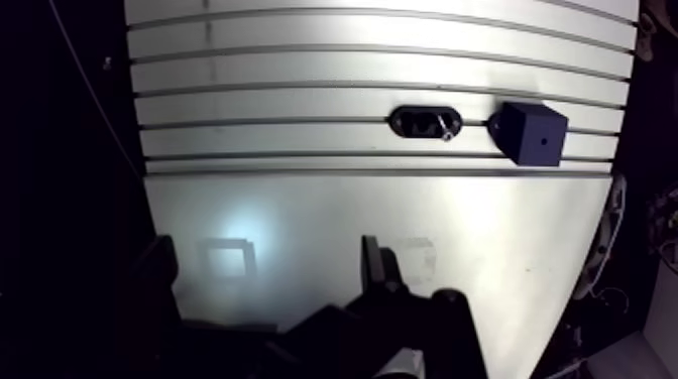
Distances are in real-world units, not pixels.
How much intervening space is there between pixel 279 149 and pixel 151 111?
19.9 centimetres

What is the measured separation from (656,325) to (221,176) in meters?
3.030

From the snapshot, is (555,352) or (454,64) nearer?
(454,64)

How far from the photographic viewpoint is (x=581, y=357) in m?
1.634

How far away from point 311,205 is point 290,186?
43 millimetres

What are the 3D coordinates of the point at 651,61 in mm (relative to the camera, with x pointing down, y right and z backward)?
(-679, 1554, -1334)

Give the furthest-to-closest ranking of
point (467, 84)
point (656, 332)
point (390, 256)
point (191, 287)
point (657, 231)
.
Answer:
point (656, 332) > point (657, 231) > point (191, 287) > point (467, 84) > point (390, 256)

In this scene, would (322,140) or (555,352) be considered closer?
(322,140)

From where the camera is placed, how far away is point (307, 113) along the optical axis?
20.43 inches

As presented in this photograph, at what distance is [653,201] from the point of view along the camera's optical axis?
1652mm

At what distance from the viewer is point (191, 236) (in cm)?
58.8

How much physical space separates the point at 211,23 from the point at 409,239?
43.5cm

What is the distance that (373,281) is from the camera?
129mm

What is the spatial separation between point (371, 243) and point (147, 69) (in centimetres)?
46.7

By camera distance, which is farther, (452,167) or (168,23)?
(452,167)

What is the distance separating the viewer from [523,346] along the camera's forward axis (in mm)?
756

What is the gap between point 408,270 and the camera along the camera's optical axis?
2.084ft

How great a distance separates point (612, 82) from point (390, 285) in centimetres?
62.3

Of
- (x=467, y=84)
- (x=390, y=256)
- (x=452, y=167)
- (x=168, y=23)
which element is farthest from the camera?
(x=452, y=167)

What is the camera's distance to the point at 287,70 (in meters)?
0.490

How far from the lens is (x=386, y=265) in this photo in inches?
5.67

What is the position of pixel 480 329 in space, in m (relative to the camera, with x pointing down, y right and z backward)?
(0.263, 0.297, -0.718)

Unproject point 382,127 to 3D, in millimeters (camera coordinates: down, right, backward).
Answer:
(-101, 67, -532)
